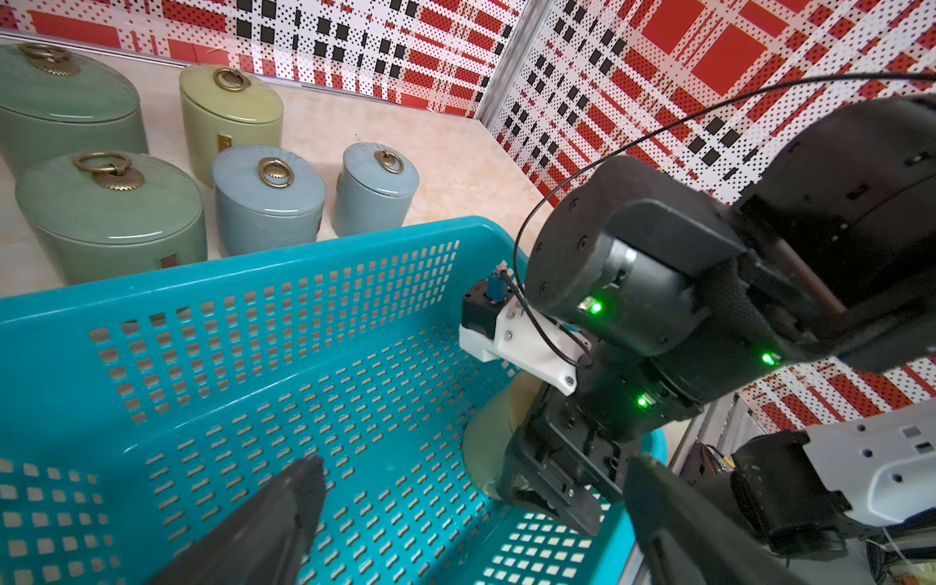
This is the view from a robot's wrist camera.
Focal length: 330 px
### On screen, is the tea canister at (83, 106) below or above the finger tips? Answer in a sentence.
In the photo, the tea canister at (83, 106) is above the finger tips.

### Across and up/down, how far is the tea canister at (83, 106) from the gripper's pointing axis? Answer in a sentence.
Shift 26.8 centimeters left and 9.1 centimeters up.

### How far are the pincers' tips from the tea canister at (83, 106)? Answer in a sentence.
The gap is 34.2 centimeters.

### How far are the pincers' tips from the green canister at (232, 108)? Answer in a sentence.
The gap is 35.6 centimeters.

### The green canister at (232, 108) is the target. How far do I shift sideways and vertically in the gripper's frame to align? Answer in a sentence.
Go 21.5 centimeters left and 9.0 centimeters up.

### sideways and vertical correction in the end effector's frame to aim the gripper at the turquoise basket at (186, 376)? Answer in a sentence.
Go 18.3 centimeters left and 5.3 centimeters down.

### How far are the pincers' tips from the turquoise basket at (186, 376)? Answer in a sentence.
The gap is 21.5 centimeters.

